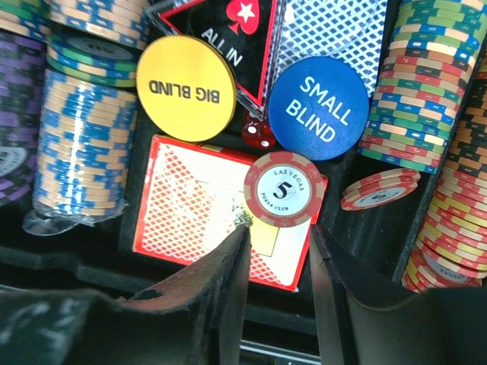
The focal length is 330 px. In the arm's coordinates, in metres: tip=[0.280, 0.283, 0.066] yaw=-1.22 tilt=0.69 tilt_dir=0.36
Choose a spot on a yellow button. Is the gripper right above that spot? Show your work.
Yellow button: at (186, 77)
Spot straight below the gripper: (282, 219)
Gap right in the image ≈ -0.043 m
Gap up in the image ≈ 0.067 m
Image right, in the arm's axes = (cos(yaw), sin(yaw)) = (cos(-1.22), sin(-1.22)) = (0.344, -0.939)
Image up, in the arm's axes = (-sin(yaw), cos(yaw)) = (0.939, 0.344)
Move = gap right · image right + gap up · image up = -0.043 · (0.344, -0.939) + 0.067 · (0.939, 0.344) = (0.048, 0.063) m
Target = tip + move = (0.280, 0.283) + (0.048, 0.063) = (0.328, 0.346) m
Distance to move = √(0.048² + 0.063²) = 0.079 m
Lined up (within 0.02 m)? 0.079 ≥ 0.02, so no
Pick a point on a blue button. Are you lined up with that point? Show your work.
Blue button: at (317, 106)
Spot straight below the gripper: (282, 219)
Gap right in the image ≈ 0.017 m
Gap up in the image ≈ 0.055 m
Image right, in the arm's axes = (cos(yaw), sin(yaw)) = (cos(-1.22), sin(-1.22)) = (0.344, -0.939)
Image up, in the arm's axes = (-sin(yaw), cos(yaw)) = (0.939, 0.344)
Move = gap right · image right + gap up · image up = 0.017 · (0.344, -0.939) + 0.055 · (0.939, 0.344) = (0.057, 0.003) m
Target = tip + move = (0.280, 0.283) + (0.057, 0.003) = (0.337, 0.286) m
Distance to move = √(0.057² + 0.003²) = 0.057 m
Lined up (within 0.02 m)? 0.057 ≥ 0.02, so no
